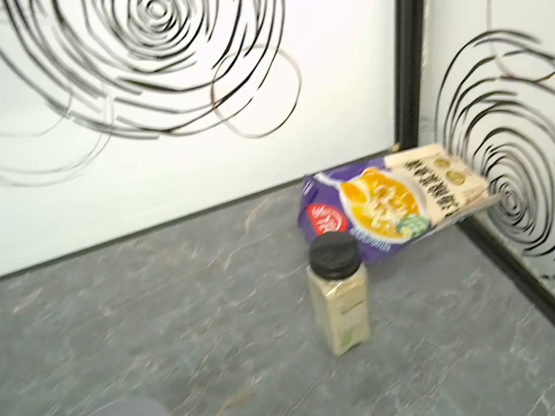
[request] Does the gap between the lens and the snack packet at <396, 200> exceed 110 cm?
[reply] no
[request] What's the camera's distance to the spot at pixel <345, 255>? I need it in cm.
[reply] It's about 32.0 cm away.
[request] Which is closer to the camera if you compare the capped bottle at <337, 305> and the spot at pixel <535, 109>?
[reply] The capped bottle at <337, 305>.
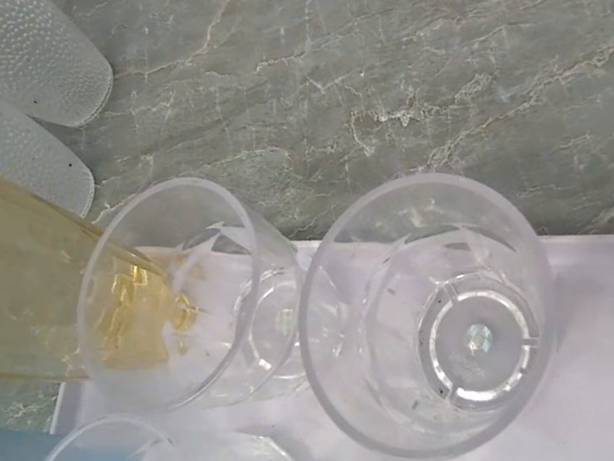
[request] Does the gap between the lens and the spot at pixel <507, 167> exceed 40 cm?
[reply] no
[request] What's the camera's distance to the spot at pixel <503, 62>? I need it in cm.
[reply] It's about 28.4 cm away.
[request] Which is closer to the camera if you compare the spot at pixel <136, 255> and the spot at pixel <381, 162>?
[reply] The spot at pixel <136, 255>.
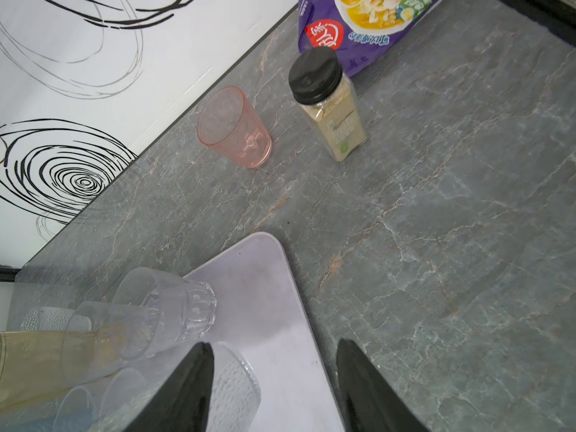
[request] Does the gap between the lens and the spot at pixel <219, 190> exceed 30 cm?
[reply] yes
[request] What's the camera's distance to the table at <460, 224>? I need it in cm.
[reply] It's about 21.5 cm away.
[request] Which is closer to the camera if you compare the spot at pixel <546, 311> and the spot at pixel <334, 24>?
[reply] The spot at pixel <546, 311>.
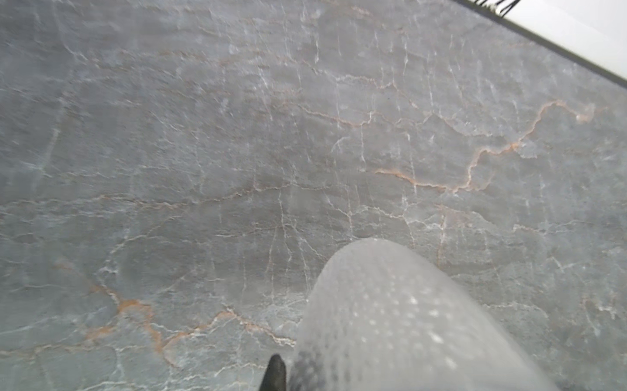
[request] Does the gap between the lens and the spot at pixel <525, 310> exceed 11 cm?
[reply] yes
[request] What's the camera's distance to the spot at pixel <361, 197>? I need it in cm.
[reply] It's about 20.0 cm away.
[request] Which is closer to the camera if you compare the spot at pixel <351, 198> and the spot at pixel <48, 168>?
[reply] The spot at pixel <48, 168>.
